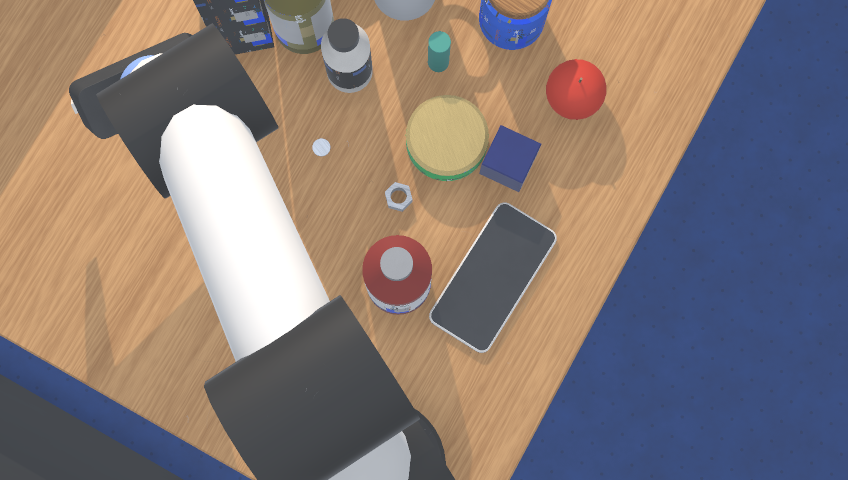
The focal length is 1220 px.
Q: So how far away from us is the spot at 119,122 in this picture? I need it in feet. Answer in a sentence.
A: I'd estimate 3.1 ft.
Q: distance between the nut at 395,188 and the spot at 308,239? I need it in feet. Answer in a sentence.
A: It's about 0.3 ft.
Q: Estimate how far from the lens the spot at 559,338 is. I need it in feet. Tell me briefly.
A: About 4.1 ft.
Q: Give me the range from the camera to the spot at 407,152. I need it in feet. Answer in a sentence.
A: Its depth is about 4.2 ft.
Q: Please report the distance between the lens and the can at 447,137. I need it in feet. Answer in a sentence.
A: The can at 447,137 sits about 4.1 ft away.
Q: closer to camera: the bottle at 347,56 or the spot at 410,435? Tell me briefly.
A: Should be the spot at 410,435.
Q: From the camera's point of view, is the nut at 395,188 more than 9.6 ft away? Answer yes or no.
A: No
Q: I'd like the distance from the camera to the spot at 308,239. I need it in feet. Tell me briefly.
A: Roughly 4.1 ft from the viewpoint.
